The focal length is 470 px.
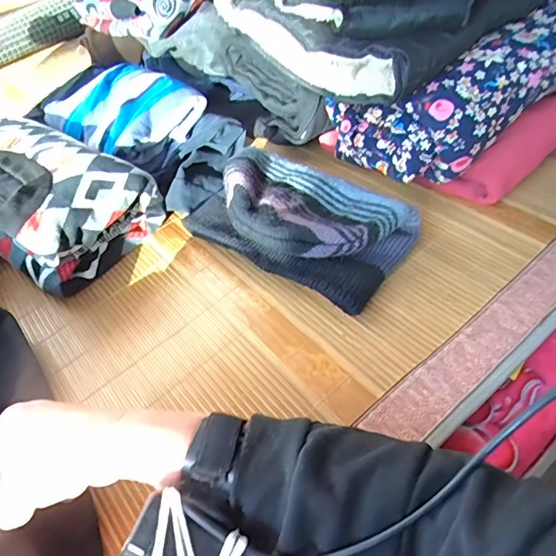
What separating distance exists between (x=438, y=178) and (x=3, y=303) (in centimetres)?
49.4

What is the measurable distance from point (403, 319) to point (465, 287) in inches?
2.60

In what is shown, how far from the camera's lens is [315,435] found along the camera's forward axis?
0.937ft

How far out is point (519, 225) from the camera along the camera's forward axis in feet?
1.522

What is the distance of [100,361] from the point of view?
17.52 inches

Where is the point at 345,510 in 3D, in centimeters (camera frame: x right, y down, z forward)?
(3.7, 12.8, 26.1)

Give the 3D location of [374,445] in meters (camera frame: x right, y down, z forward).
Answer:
(0.059, 0.102, 0.289)

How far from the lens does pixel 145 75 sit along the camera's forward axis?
61.7 centimetres

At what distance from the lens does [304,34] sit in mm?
495

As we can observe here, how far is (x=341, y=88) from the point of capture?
48.6cm

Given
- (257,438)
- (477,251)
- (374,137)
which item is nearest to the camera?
(257,438)

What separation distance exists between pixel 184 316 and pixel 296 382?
5.41 inches

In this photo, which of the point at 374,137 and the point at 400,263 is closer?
the point at 400,263

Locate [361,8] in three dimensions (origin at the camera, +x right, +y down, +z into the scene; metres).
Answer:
(0.076, -0.247, 0.433)

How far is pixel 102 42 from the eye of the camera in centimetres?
79.7

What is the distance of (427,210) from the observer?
0.503 metres

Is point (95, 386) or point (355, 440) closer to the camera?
point (355, 440)

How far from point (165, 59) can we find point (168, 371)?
533mm

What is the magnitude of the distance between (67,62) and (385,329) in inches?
37.08

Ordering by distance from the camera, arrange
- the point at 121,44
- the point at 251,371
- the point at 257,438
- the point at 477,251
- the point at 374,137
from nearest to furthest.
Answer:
1. the point at 257,438
2. the point at 251,371
3. the point at 477,251
4. the point at 374,137
5. the point at 121,44

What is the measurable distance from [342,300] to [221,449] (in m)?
0.186

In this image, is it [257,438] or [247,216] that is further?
[247,216]

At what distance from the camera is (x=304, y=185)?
1.645 feet
